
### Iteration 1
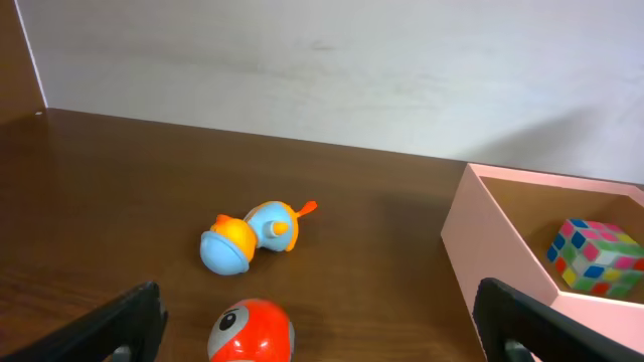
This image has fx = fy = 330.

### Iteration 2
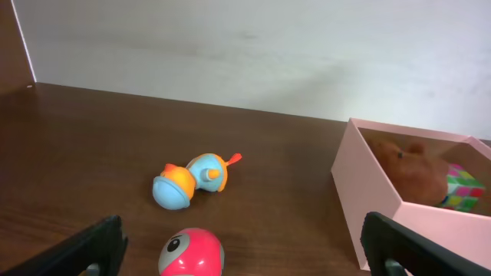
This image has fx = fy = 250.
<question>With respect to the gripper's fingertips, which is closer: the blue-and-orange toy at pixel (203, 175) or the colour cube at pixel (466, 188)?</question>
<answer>the blue-and-orange toy</answer>
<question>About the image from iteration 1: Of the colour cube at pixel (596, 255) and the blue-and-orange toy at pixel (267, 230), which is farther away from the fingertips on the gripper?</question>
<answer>the colour cube</answer>
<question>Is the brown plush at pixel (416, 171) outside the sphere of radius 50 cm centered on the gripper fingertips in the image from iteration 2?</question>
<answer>no</answer>
